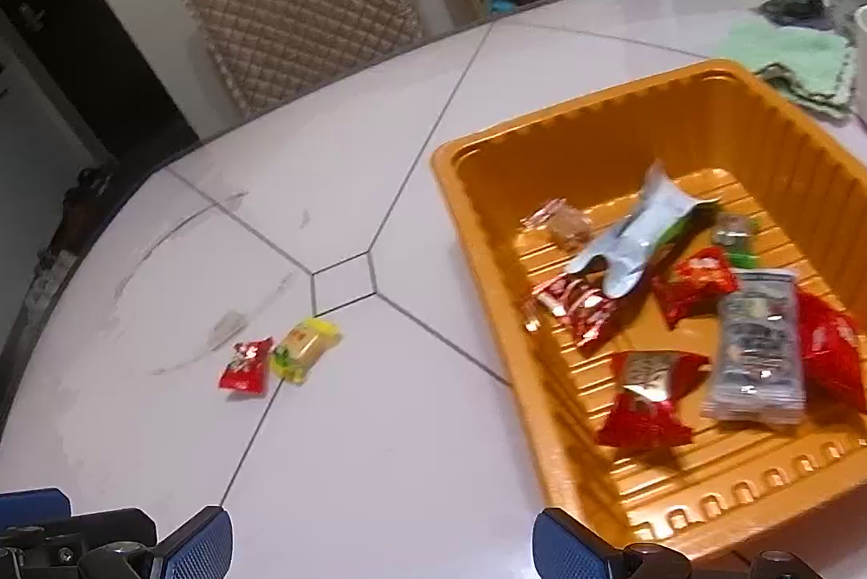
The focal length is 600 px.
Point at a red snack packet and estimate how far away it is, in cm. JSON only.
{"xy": [654, 381], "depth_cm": 23.5}
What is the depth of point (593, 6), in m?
0.548
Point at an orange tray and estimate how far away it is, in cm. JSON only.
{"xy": [586, 134], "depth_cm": 32.9}
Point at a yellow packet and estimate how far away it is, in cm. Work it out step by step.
Pixel: (310, 337)
Edges: (279, 376), (328, 320)
Size in pixels = √((328 - 279)² + (376 - 320)²) = 74 px
Real size ≈ 4.7 cm
Depth = focal length · real size / size in pixels = 600 · 4.7 / 74 = 38.1 cm
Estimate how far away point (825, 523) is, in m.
0.201
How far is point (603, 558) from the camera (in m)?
0.099
